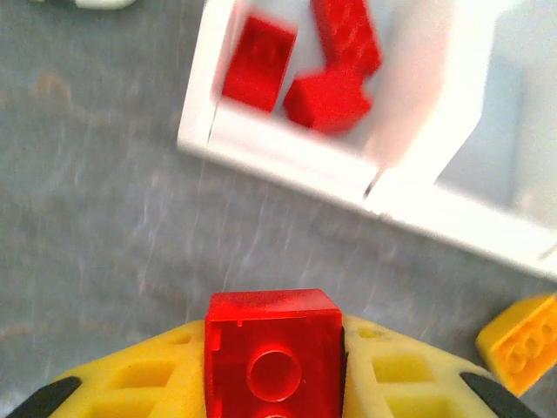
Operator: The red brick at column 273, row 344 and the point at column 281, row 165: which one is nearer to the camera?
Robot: The red brick at column 273, row 344
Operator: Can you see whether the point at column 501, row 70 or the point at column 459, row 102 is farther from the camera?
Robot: The point at column 501, row 70
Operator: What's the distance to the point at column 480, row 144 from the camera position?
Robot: 10.0 inches
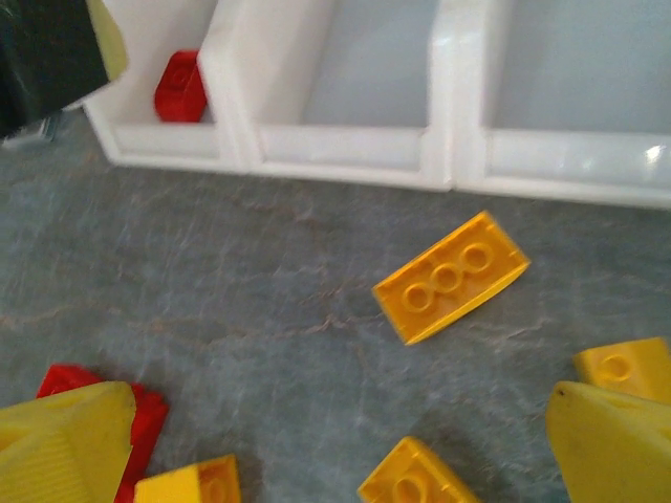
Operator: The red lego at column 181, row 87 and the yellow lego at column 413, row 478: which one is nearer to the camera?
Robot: The yellow lego
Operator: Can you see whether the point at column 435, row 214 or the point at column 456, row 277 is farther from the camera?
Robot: The point at column 435, row 214
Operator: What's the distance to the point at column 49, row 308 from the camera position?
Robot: 12.4 inches
